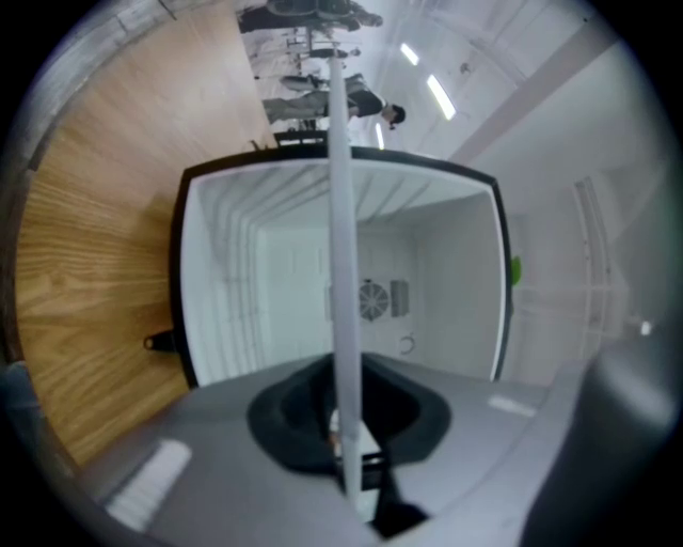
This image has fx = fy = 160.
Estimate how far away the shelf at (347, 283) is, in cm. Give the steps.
Real span ≈ 1.2 cm
Edges: (331, 284), (357, 283)
Span in the image = √((357 − 331)² + (284 − 283)²) = 26 px
Distance = focal length × real span / span in the image = 160 × 1.2 / 26 = 7.4 cm
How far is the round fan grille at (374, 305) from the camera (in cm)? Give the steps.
Real span ≈ 8.5 cm
Edges: (374, 282), (374, 319)
Span in the image = 319 − 282 = 37 px
Distance = focal length × real span / span in the image = 160 × 8.5 / 37 = 36.8 cm
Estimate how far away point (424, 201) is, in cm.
22.9
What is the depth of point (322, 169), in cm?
16.0
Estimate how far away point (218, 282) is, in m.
0.191
